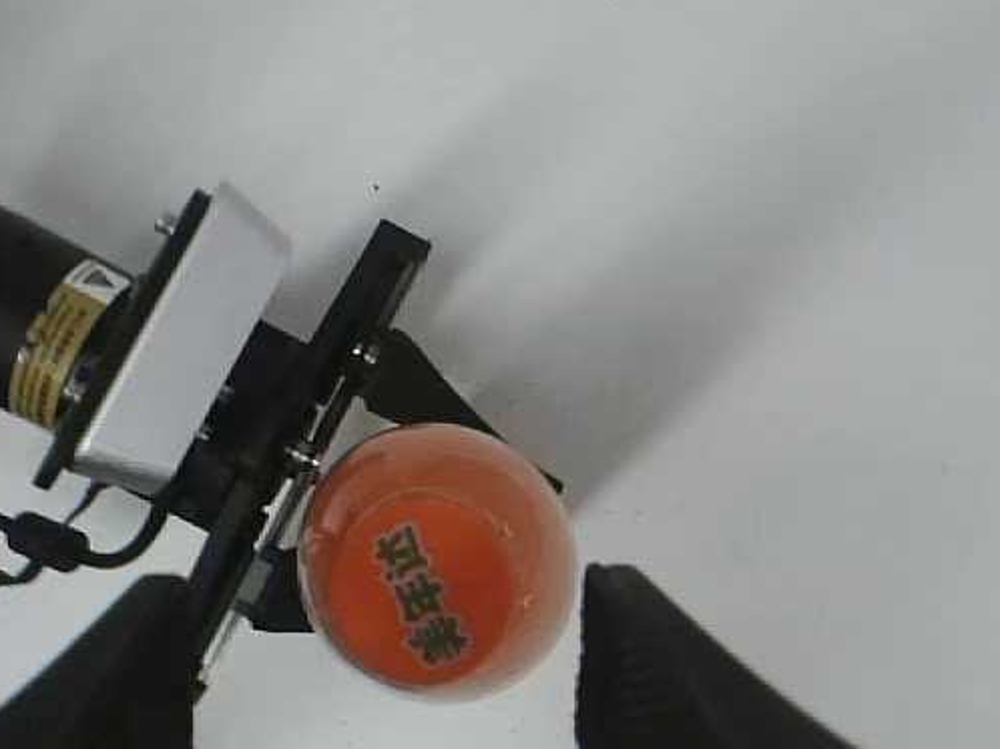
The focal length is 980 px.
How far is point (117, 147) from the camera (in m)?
0.406
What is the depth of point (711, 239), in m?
0.381
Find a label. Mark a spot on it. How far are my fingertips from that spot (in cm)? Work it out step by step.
Where the fingertips would meet: at (391, 645), depth: about 12.1 cm
Label: at (63, 326), depth: about 28.5 cm
Forward = object depth - fingertip depth = 28.5 - 12.1 = 16.4 cm
Right of the fingertips: about -9.6 cm
Down from the fingertips: about -5.8 cm
Distance = sqrt(forward^2 + right^2 + down^2) = sqrt(16.4^2 + (-9.6)^2 + (-5.8)^2) = 19.9 cm
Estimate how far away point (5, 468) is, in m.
0.401
